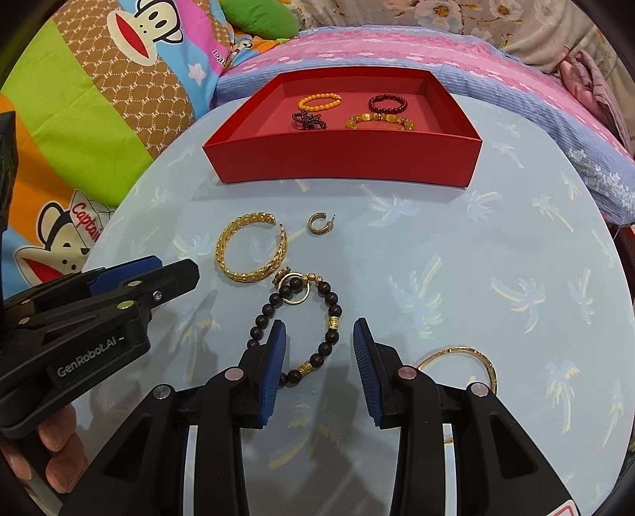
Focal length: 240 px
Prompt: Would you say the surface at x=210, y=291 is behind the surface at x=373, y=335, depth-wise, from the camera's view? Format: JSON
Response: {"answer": true}

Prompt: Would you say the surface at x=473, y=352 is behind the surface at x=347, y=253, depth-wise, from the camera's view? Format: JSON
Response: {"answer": false}

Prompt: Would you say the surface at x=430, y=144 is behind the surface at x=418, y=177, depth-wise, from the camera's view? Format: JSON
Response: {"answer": false}

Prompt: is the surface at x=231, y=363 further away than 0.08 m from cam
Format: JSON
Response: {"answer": true}

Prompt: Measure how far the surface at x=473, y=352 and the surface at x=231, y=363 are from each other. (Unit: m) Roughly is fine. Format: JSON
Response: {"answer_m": 0.15}

